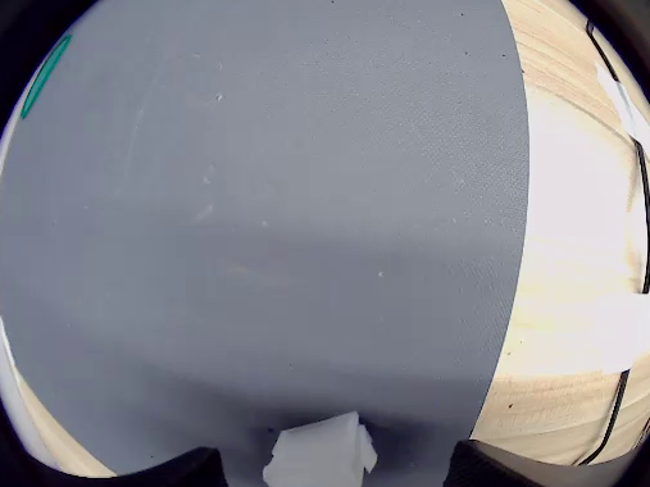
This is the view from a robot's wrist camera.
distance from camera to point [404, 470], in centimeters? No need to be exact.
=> 9 cm, roughly.
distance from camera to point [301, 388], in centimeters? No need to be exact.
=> 9 cm, roughly.
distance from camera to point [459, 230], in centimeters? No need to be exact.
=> 8 cm, roughly.
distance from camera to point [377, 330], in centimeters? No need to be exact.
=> 9 cm, roughly.
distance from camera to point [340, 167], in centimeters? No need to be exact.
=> 8 cm, roughly.
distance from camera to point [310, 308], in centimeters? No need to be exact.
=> 9 cm, roughly.
